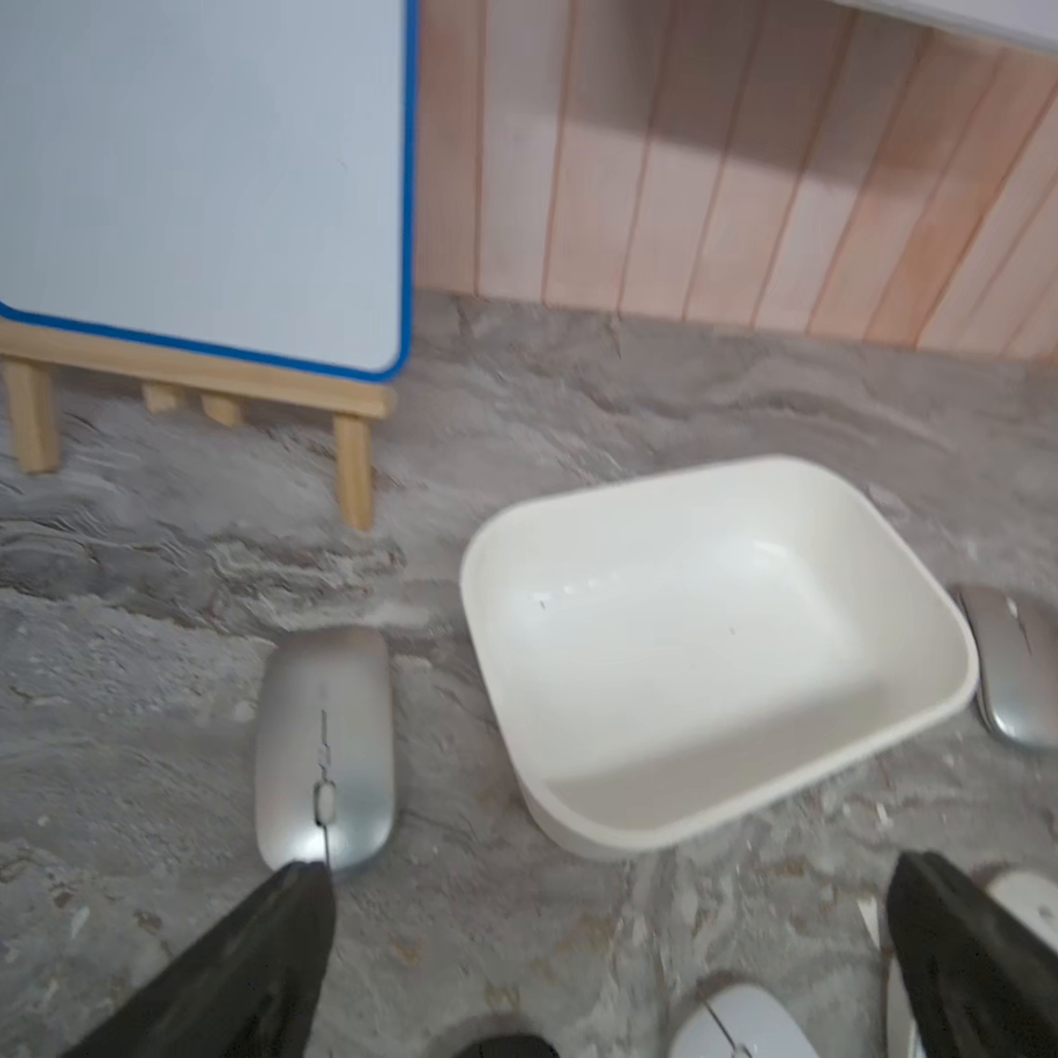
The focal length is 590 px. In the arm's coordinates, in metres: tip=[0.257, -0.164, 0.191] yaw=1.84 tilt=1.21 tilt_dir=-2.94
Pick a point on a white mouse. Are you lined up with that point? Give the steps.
White mouse: at (741, 1023)
Going straight down, the gripper lands at: (525, 1013)
Error right in the image ≈ 0.088 m
Error up in the image ≈ -0.002 m
Image right, in the arm's axes = (cos(yaw), sin(yaw)) = (cos(1.84), sin(1.84)) = (-0.266, 0.964)
Image up, in the arm's axes = (-sin(yaw), cos(yaw)) = (-0.964, -0.266)
Move = error right × image right + error up × image up = 0.088 × (-0.266, 0.964) + (-0.002) × (-0.964, -0.266) = (-0.021, 0.085) m
Target = tip + move = (0.257, -0.164) + (-0.021, 0.085) = (0.236, -0.079) m
Distance to move = √((-0.021)² + 0.085²) = 0.088 m
Lined up (within 0.02 m)? 0.088 ≥ 0.02, so no
